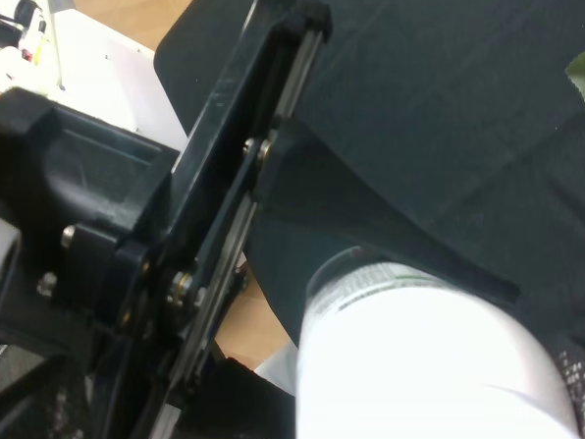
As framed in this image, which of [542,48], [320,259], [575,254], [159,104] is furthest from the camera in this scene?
[159,104]

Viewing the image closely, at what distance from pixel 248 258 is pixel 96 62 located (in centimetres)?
66.5

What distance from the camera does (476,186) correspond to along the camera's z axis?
0.412 meters

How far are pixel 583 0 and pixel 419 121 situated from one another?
0.131m

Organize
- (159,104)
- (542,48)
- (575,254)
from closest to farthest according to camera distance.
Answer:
(575,254) → (542,48) → (159,104)

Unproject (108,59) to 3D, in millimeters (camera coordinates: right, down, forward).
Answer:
(-319, -277, 1035)

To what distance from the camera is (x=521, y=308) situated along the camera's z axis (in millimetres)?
380

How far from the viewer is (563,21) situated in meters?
0.400

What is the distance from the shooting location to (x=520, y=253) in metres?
0.387

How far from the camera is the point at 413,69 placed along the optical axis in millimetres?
459

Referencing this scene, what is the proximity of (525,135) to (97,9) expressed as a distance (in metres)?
2.326

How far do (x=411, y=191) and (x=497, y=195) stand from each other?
62 mm

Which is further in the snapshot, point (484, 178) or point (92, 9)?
point (92, 9)

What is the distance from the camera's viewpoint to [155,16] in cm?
244.6

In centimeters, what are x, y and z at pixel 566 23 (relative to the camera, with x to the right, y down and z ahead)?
(18.3, -13.1, 39.9)

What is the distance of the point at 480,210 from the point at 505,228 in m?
0.021

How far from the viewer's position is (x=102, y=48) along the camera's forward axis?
3.381ft

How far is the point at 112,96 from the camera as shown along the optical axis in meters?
1.012

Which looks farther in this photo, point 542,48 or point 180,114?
point 180,114

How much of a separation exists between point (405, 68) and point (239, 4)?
0.728ft

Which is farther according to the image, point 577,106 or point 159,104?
point 159,104

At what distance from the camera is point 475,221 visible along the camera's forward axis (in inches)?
16.04

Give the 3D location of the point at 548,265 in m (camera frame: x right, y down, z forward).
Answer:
(0.161, 0.029, 0.376)
